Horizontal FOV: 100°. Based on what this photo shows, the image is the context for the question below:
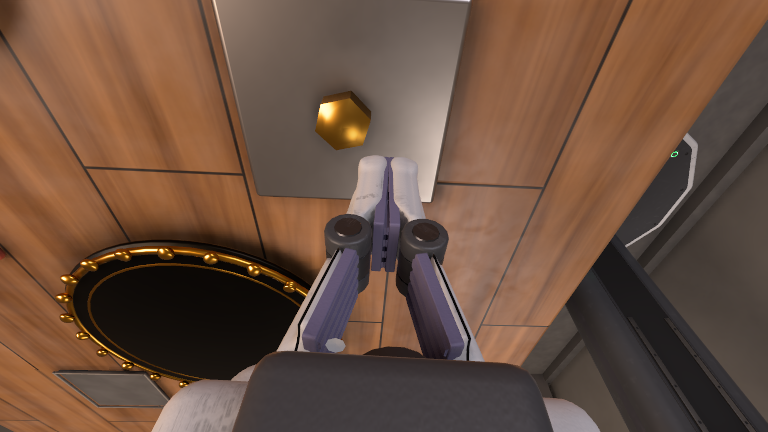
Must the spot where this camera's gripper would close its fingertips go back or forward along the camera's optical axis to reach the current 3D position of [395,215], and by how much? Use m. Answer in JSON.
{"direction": "back", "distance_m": 0.027}

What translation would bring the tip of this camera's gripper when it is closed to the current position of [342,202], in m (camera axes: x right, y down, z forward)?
(-0.036, -0.004, 0.136)

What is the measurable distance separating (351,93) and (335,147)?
0.114ft

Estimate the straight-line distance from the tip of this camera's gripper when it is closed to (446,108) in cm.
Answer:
10.3

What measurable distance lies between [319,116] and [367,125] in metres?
0.030

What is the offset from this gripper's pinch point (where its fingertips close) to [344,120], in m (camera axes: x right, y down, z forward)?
(-0.025, -0.050, 0.058)

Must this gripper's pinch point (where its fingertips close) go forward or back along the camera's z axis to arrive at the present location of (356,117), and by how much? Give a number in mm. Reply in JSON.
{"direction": "forward", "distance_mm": 60}

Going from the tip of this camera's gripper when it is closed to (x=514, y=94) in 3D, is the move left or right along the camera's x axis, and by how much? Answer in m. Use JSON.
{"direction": "right", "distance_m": 0.085}

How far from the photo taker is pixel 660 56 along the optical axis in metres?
0.201

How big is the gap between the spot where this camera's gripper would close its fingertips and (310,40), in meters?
0.111

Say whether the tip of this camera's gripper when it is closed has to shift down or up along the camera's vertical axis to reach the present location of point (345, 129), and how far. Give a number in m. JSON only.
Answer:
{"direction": "up", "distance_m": 0.045}

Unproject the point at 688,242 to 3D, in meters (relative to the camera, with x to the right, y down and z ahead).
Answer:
(1.219, 0.106, 1.304)

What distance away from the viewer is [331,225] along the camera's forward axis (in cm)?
10.2

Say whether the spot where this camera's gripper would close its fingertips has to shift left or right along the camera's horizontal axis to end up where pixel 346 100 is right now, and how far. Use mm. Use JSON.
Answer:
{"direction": "left", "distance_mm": 23}

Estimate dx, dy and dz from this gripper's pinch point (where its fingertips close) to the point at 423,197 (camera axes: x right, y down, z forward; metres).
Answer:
(0.030, -0.007, 0.119)

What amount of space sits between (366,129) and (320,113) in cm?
2.9

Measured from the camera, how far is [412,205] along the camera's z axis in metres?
0.114

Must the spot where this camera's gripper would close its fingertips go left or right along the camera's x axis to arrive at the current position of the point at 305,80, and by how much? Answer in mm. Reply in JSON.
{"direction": "left", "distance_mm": 49}

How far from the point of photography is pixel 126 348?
0.381 metres

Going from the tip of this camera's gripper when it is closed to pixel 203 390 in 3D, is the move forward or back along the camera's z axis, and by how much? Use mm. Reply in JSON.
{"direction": "back", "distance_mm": 84}
